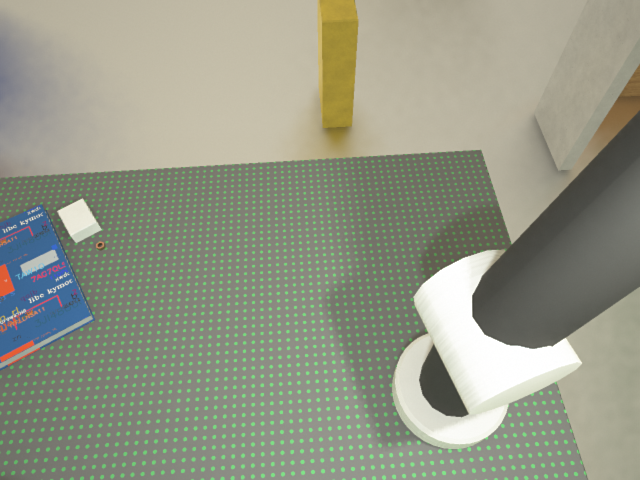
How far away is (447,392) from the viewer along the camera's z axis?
42.7 cm

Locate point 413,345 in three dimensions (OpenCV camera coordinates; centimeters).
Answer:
(9.7, 11.0, 51.2)

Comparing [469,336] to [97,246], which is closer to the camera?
[469,336]

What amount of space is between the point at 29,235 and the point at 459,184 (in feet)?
1.833

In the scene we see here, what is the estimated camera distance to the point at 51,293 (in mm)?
571

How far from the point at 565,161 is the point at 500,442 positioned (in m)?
1.394

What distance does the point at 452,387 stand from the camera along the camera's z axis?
0.413m

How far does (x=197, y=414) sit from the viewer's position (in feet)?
1.676

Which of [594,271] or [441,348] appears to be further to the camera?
[441,348]

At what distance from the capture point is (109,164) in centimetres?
171.9

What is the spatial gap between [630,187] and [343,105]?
1546 mm

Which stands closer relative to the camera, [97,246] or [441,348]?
[441,348]

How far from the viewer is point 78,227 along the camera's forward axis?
2.014 feet

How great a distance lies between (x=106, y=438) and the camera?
0.499m

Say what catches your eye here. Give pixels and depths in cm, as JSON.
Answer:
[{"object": "block", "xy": [79, 220], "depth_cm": 62.0}]

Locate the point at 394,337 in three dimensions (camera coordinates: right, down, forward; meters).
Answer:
(0.084, 0.109, 0.553)

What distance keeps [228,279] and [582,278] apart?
1.358 ft

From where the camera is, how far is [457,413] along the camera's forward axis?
46.3cm
